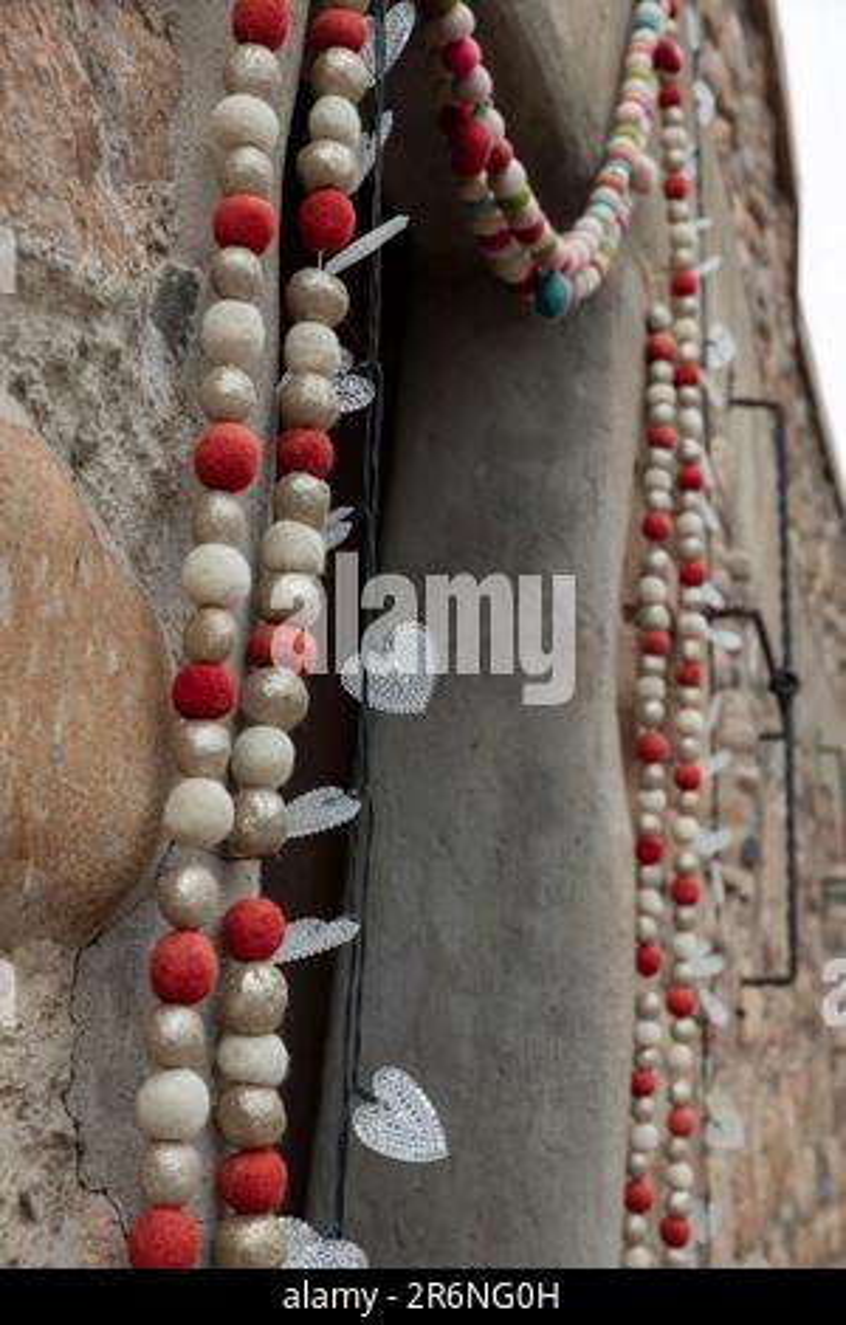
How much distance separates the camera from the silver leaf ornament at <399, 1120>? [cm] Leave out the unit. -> 116.0
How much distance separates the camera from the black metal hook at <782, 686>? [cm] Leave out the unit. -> 203.9
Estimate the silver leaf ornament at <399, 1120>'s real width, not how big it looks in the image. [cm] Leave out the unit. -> 3.9
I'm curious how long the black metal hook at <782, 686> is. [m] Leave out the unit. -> 0.510
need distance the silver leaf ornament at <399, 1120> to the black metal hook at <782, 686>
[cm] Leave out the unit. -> 96.1
